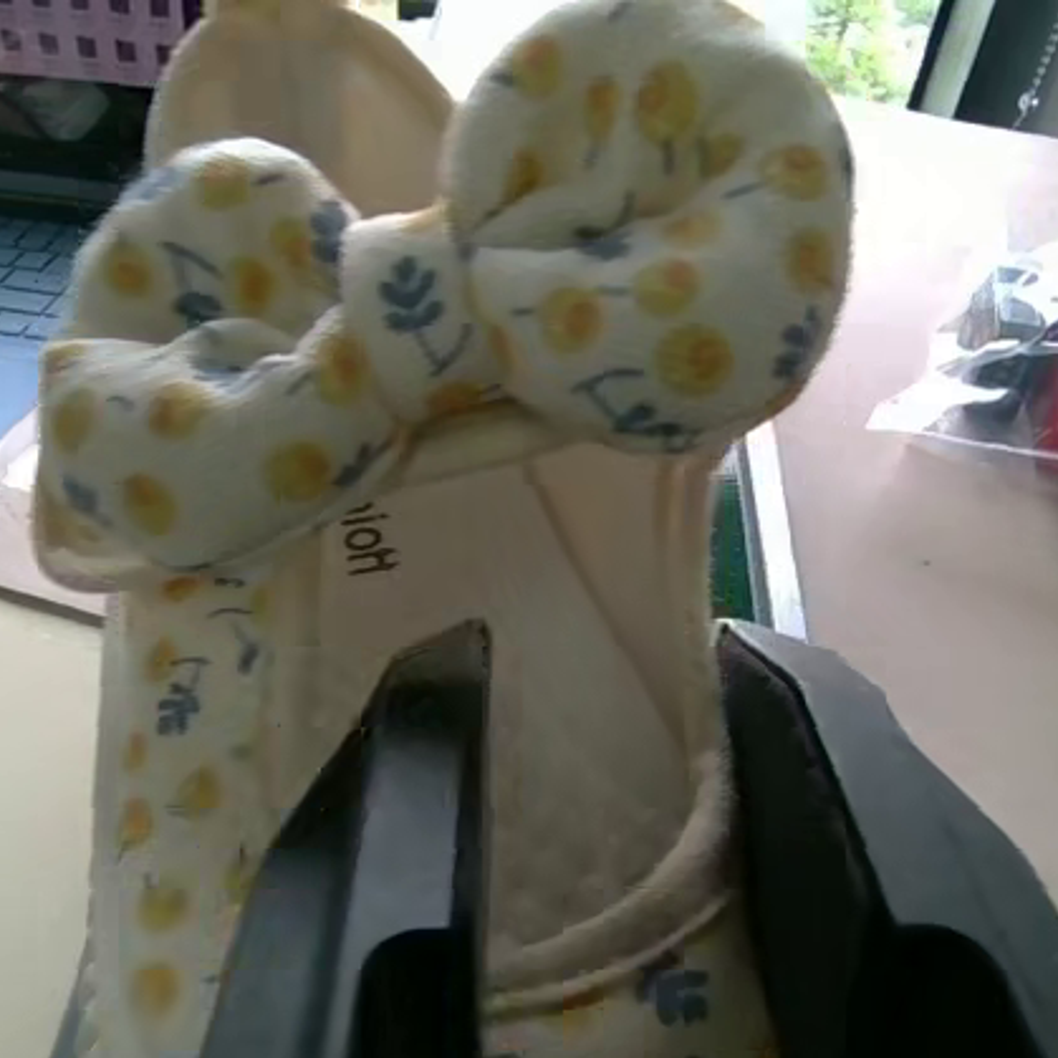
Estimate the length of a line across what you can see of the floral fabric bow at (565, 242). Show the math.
True span ≈ 7.1 cm
Edges: (45, 370), (852, 172)
Span in pixels = √((852 − 45)² + (370 − 172)²) = 831 px
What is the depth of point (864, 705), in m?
0.076
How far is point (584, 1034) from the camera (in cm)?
7.9
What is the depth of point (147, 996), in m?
0.093
